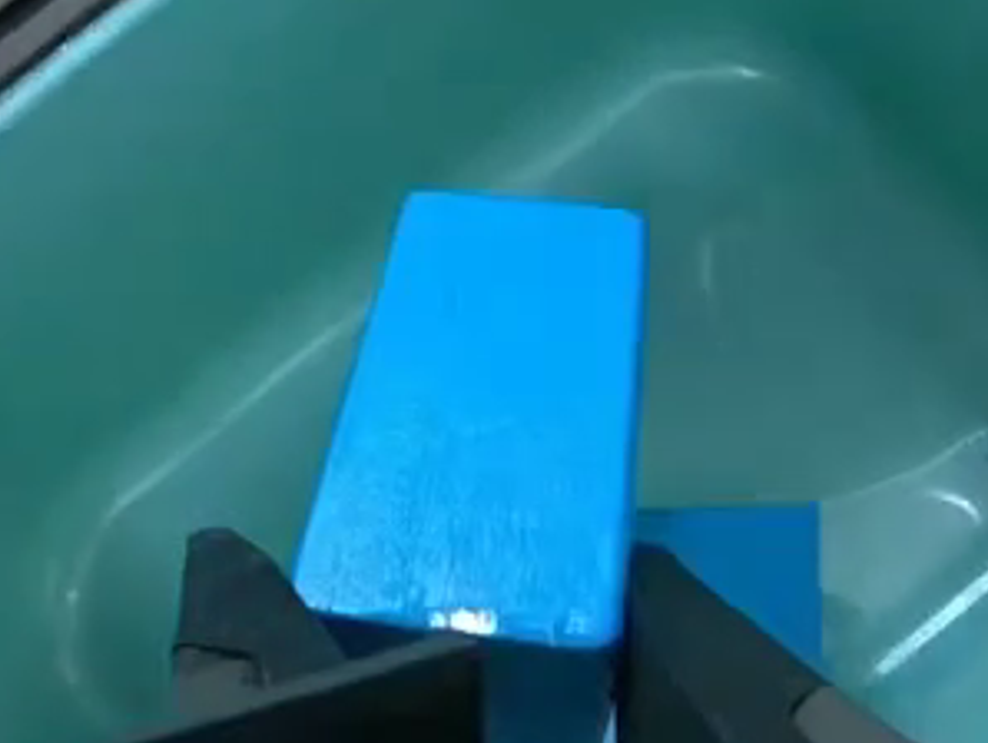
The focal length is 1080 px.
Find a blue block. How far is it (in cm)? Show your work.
Position in the image: (465, 539)
Edges: (326, 464), (630, 494)
Size in the image = sqrt((630 - 326)^2 + (494 - 464)^2) = 305 px
Physical size ≈ 2.9 cm
Depth = focal length * physical size / size in the image = 1080 * 2.9 / 305 = 10.3 cm
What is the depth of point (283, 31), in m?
0.153
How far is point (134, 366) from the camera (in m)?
0.186
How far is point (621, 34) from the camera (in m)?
0.196
